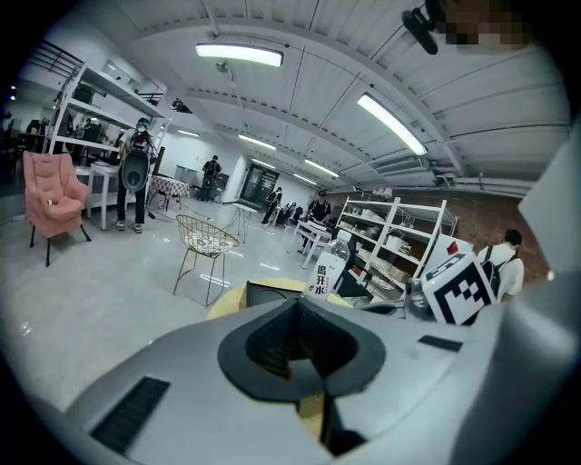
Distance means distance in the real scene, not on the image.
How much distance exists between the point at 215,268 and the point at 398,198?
334.7 cm

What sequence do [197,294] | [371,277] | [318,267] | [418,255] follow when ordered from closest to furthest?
[318,267]
[197,294]
[371,277]
[418,255]

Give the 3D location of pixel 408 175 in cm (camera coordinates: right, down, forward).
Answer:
(253.9, -118.6, 232.2)

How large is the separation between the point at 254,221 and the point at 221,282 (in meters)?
3.381

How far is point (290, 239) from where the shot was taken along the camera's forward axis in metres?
4.208

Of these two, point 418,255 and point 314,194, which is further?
point 314,194

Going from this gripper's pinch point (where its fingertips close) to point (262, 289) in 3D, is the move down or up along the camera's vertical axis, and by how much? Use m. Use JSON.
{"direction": "down", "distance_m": 0.102}

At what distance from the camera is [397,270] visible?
185.8 centimetres

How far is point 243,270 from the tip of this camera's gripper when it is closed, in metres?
1.870

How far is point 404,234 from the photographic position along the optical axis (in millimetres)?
2475

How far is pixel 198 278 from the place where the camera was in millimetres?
1261

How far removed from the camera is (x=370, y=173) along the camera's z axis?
348.7 cm

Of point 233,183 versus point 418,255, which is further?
point 233,183

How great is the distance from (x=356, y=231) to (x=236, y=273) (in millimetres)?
3048

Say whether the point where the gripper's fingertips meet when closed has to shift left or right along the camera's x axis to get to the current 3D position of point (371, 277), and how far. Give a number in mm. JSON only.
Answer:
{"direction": "right", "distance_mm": 994}

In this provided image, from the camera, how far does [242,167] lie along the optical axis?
15.134 feet

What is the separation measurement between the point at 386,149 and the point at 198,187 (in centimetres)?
586.2

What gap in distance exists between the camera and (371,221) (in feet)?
9.307

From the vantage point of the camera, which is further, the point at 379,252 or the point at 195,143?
the point at 195,143

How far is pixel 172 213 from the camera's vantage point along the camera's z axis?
2380 millimetres

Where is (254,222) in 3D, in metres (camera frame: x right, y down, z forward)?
(-1.197, -0.238, 4.322)

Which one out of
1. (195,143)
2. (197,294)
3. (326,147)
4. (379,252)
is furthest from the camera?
(195,143)

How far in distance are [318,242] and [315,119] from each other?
8.410ft

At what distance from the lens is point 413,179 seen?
2.360 m

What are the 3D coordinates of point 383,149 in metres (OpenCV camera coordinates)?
(1.949, -1.724, 2.346)

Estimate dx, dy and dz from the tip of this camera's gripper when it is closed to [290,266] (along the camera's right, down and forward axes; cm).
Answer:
(-2.3, 61.1, 234.7)

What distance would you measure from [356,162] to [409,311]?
4.118 meters
